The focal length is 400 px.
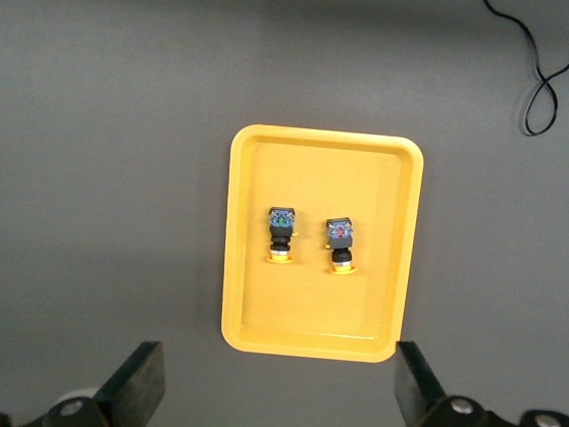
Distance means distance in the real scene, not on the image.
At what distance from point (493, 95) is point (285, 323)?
45.1cm

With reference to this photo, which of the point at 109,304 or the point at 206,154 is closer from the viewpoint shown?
the point at 206,154

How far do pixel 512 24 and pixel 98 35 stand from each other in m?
0.576

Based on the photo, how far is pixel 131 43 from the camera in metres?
0.563

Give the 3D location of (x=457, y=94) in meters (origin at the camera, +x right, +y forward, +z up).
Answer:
(0.243, 0.545, 0.168)

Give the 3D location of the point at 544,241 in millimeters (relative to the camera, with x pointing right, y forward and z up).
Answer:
(386, 569, -41)

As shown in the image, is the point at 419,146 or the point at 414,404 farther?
the point at 419,146

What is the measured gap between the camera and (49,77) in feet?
1.895

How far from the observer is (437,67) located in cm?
54.1

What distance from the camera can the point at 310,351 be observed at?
59.0 centimetres

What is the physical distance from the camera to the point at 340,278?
23.43 inches

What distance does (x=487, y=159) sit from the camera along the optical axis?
1.824 ft

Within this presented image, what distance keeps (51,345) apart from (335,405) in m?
0.469

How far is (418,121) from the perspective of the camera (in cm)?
55.4

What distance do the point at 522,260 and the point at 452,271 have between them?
10.6 cm

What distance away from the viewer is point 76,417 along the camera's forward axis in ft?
0.337

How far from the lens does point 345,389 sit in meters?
0.624

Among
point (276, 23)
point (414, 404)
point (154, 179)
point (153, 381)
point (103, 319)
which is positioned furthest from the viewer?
point (103, 319)

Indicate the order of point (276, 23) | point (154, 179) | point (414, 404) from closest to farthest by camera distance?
point (414, 404) < point (276, 23) < point (154, 179)

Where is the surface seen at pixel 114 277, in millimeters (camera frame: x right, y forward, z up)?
(-263, 618, -100)

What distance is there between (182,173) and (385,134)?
302 millimetres

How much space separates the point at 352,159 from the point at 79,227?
42.5 centimetres

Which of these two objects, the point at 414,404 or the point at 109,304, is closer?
the point at 414,404
